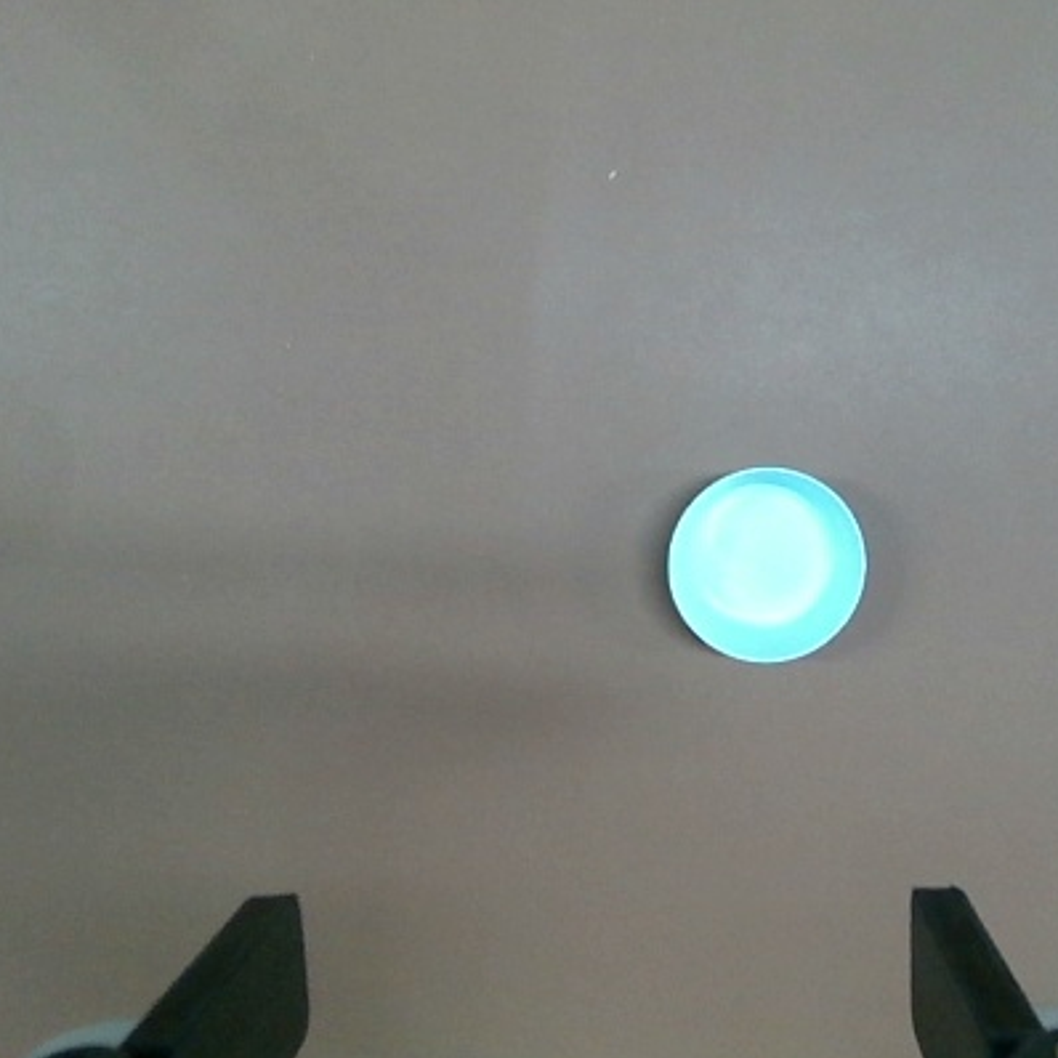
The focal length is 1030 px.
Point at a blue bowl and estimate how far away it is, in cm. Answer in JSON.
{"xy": [769, 562], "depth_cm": 66.4}
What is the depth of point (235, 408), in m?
0.658
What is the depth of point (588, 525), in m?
0.668
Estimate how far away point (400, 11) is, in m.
0.628
